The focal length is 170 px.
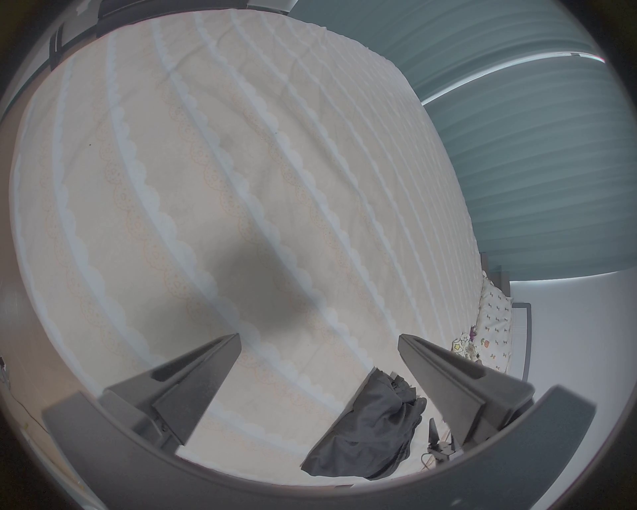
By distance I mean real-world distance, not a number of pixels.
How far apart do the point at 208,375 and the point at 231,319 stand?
7.7 centimetres

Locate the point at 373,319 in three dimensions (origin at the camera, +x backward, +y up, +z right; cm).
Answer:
(-23.6, -9.3, 8.1)

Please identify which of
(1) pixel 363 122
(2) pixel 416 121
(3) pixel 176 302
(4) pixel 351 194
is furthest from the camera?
(2) pixel 416 121

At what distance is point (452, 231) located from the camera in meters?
0.541

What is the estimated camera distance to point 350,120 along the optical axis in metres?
0.254

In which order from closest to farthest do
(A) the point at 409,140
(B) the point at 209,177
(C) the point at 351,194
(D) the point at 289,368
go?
1. (B) the point at 209,177
2. (D) the point at 289,368
3. (C) the point at 351,194
4. (A) the point at 409,140

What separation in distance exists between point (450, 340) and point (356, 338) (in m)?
0.513

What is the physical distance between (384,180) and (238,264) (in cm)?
27.7

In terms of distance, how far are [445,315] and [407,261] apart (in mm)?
299

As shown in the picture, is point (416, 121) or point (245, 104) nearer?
point (245, 104)

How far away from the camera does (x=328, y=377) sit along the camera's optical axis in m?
0.183

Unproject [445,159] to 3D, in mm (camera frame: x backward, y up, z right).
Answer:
(-703, 506, 672)

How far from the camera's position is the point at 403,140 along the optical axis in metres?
0.379

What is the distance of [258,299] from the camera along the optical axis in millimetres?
149

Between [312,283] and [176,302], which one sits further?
[312,283]

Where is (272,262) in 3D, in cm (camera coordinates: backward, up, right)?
(-16.0, -0.7, -4.2)

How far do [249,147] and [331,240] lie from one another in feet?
0.449

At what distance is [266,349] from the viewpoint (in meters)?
0.146

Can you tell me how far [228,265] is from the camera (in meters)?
0.136

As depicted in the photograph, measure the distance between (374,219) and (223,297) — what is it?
0.226 metres

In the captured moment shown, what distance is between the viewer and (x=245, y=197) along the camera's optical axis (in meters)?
0.149

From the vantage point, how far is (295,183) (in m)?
0.181

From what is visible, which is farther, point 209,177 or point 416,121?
point 416,121
